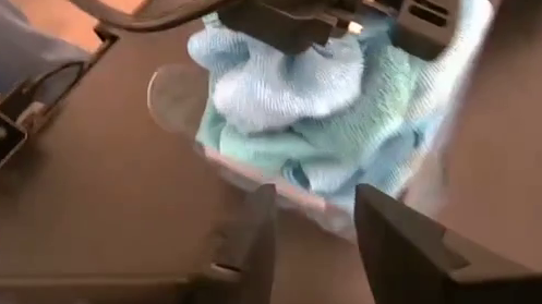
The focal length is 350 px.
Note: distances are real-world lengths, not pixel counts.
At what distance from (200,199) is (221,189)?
0.02 m

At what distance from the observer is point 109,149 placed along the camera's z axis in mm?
311

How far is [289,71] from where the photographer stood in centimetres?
16.7

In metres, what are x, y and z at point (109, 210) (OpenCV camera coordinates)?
(-0.129, 0.047, 0.288)

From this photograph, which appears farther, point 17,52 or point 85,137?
point 17,52

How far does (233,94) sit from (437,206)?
18.3cm

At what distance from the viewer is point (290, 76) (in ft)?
0.55

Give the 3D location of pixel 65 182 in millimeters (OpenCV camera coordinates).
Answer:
(-172, 25, 301)

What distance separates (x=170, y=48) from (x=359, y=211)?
30.8 centimetres

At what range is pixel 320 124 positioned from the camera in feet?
0.60

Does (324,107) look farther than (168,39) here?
No

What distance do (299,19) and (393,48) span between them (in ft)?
0.20

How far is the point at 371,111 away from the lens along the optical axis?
0.583 feet

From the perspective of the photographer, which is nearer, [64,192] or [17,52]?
[64,192]

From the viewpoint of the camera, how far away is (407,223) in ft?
0.26

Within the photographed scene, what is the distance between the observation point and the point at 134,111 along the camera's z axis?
325 millimetres

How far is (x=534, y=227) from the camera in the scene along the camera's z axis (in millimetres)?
251
